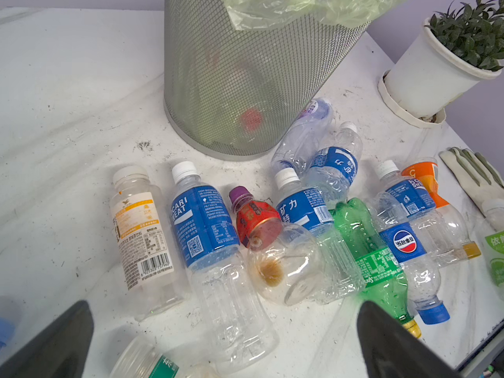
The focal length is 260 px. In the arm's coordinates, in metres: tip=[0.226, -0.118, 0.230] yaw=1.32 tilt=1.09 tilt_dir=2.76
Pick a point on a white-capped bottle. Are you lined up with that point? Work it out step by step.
White-capped bottle: pixel (331, 173)
Spot straight below the gripper: (171, 347)
Error right in the picture ≈ 0.193 m
Error up in the picture ≈ 0.186 m
Picture right, in the arm's axes = (cos(yaw), sin(yaw)) = (cos(1.32), sin(1.32)) = (0.248, 0.969)
Picture up, in the arm's axes = (-sin(yaw), cos(yaw)) = (-0.969, 0.248)
Move = error right × picture right + error up × picture up = 0.193 × (0.248, 0.969) + 0.186 × (-0.969, 0.248) = (-0.132, 0.233) m
Goal = tip + move = (0.226, -0.118) + (-0.132, 0.233) = (0.094, 0.115) m
Distance to move = √((-0.132)² + 0.233²) = 0.268 m
Lined up (within 0.02 m)? 0.268 ≥ 0.02, so no
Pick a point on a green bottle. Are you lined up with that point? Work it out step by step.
Green bottle: pixel (386, 290)
Spot straight below the gripper: (171, 347)
Error right in the picture ≈ 0.236 m
Error up in the picture ≈ 0.049 m
Picture right, in the arm's axes = (cos(yaw), sin(yaw)) = (cos(1.32), sin(1.32)) = (0.248, 0.969)
Picture up, in the arm's axes = (-sin(yaw), cos(yaw)) = (-0.969, 0.248)
Move = error right × picture right + error up × picture up = 0.236 × (0.248, 0.969) + 0.049 × (-0.969, 0.248) = (0.011, 0.241) m
Goal = tip + move = (0.226, -0.118) + (0.011, 0.241) = (0.237, 0.123) m
Distance to move = √(0.011² + 0.241²) = 0.241 m
Lined up (within 0.02 m)? 0.241 ≥ 0.02, so no
